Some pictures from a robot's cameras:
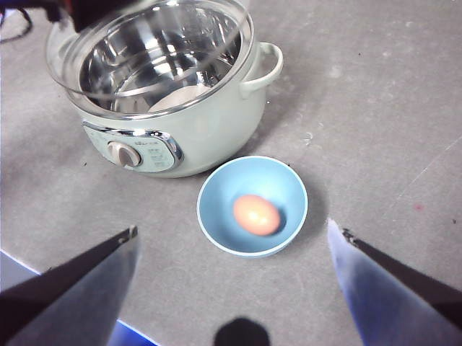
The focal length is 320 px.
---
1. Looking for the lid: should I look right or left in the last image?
left
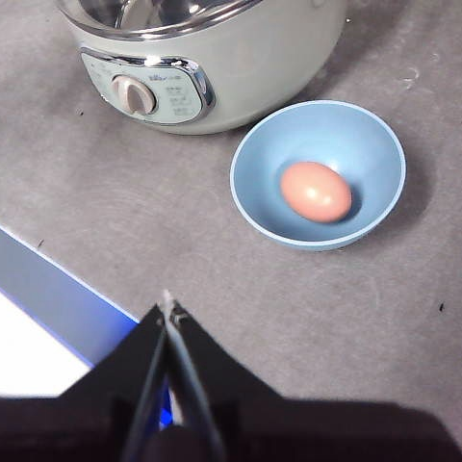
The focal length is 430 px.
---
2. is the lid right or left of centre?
left
